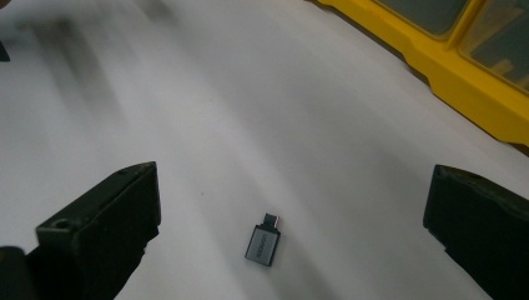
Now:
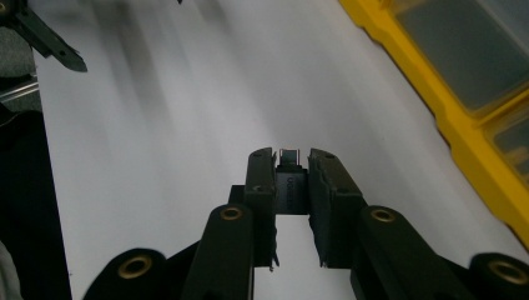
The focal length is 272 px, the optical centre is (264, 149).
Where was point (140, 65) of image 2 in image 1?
[84, 71]
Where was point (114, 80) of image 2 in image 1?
[56, 89]
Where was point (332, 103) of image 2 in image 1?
[293, 67]
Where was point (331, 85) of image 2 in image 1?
[289, 52]
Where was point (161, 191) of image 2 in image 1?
hidden
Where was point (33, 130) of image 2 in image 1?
out of view
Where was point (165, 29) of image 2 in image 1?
[111, 35]
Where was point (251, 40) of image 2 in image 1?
[200, 29]
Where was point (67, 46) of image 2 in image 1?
moved
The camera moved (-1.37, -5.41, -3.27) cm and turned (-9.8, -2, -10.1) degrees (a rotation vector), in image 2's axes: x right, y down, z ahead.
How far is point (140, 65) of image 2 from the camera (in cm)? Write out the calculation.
Match in image 1: (84, 71)
Lens distortion: small
Corrected for the turn = (84, 71) rotated by (9.8, 2, 10.1) degrees = (106, -12)
Disparity in y = -12 - 65 = -77 px
Pixels from centre = -12 - 149 = -161 px
Depth = (focal length · move down - pixels from centre · move ahead) / disparity = (272 · (-5.41) - (-161) · (-3.27)) / (-77) = (-1471.52 - 526.47) / (-77) = -1997.99 / (-77) = 25.9 cm
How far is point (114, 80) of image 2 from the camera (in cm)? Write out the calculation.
Match in image 1: (56, 89)
Lens distortion: small
Corrected for the turn = (56, 89) rotated by (9.8, 2, 10.1) degrees = (76, 3)
Disparity in y = 3 - 80 = -77 px
Pixels from centre = 3 - 149 = -146 px
Depth = (focal length · move down - pixels from centre · move ahead) / disparity = (272 · (-5.41) - (-146) · (-3.27)) / (-77) = (-1471.52 - 477.42) / (-77) = -1948.94 / (-77) = 25.3 cm
